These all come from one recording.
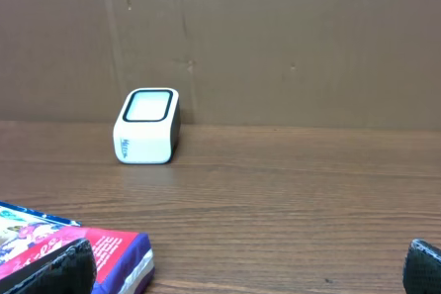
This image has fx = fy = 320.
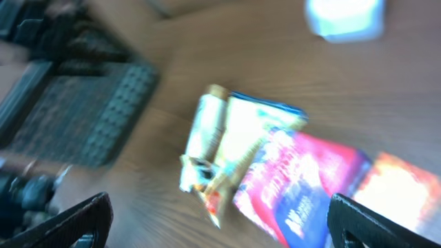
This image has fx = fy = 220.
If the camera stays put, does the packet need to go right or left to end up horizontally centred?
Left
